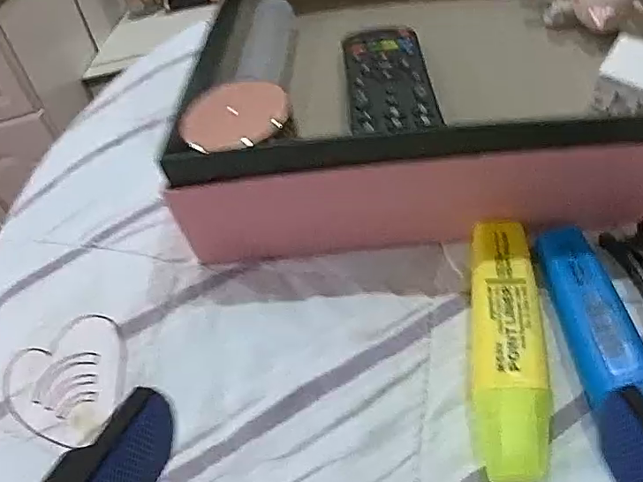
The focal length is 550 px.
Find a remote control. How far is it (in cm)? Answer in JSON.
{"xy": [387, 78], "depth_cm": 26.9}
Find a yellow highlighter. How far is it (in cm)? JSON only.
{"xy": [505, 336], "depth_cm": 18.0}
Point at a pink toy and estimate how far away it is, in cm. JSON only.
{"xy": [598, 2], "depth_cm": 28.8}
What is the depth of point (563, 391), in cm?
17.6
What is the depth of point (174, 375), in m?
0.19
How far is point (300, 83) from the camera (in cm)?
30.0
